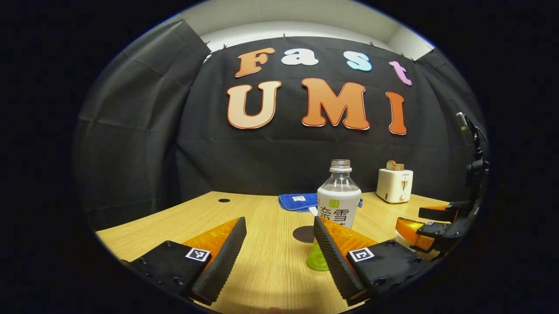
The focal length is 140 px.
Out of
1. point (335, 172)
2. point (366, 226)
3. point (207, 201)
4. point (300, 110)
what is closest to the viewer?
point (335, 172)

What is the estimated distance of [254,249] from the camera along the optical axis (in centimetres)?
26.7

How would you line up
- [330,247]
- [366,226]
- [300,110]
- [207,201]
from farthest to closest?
[300,110]
[207,201]
[366,226]
[330,247]

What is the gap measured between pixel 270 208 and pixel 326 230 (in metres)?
0.51

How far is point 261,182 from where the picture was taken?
0.81 metres

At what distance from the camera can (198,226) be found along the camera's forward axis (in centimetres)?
34.4

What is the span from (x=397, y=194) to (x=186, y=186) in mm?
1346

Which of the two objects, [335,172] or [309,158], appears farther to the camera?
[309,158]

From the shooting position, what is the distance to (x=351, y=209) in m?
0.15

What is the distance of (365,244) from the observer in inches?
2.89

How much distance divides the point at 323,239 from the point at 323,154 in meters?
0.68

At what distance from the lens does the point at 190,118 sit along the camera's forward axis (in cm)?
86.3

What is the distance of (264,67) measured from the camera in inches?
31.52

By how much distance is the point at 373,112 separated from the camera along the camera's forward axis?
67.4cm

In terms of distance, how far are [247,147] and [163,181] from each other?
0.67 m

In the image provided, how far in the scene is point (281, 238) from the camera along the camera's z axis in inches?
12.76

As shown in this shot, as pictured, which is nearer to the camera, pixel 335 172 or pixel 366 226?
pixel 335 172

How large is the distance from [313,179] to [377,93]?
774mm

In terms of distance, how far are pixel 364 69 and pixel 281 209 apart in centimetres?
115.5

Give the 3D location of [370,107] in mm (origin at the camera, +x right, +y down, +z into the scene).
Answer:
(558, -367, 673)

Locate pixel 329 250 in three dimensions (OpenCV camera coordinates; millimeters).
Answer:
(39, 81, 83)

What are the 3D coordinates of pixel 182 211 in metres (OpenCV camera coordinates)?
(-0.406, 0.243, 0.440)
